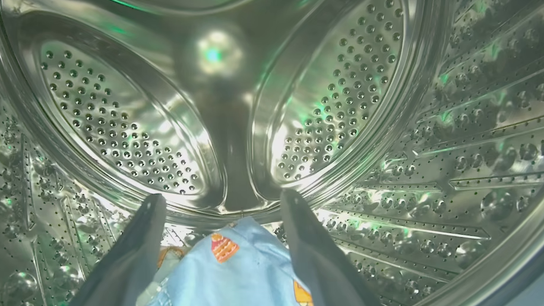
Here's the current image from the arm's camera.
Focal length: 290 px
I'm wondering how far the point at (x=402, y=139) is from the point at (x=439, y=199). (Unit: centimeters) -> 8.1
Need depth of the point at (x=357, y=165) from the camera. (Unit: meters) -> 0.394
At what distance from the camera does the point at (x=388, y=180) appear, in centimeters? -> 36.0
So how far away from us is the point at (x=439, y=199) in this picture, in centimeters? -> 30.1
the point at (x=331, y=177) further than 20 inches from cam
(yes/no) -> No
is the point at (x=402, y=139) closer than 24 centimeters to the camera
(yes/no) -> No
